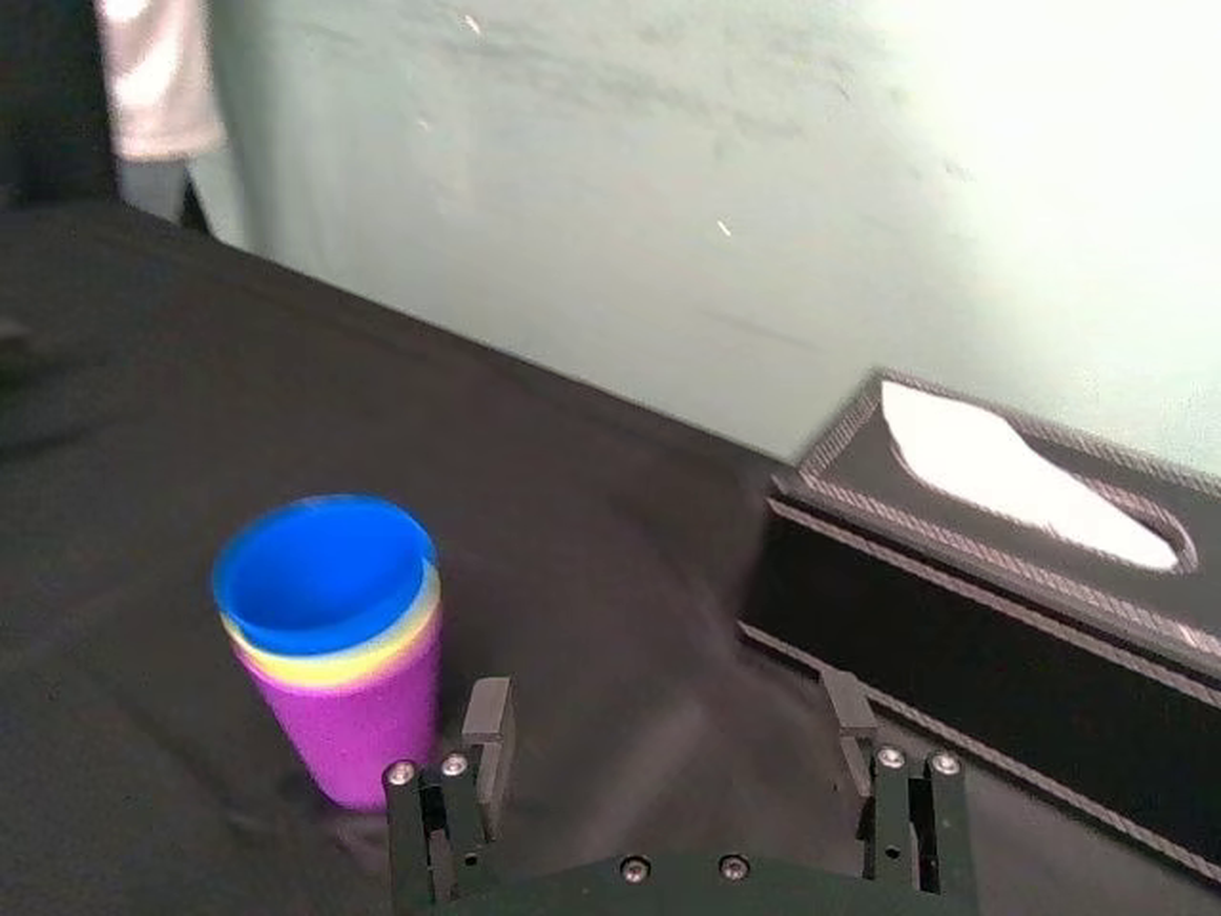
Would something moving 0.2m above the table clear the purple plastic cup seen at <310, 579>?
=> Yes.
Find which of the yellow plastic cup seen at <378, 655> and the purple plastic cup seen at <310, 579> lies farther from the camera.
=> The purple plastic cup is the farther one.
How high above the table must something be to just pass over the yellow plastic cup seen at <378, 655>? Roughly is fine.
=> It reaches 0.09m.
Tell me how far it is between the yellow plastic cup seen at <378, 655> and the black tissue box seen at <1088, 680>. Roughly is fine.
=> Around 0.24m, point to point.
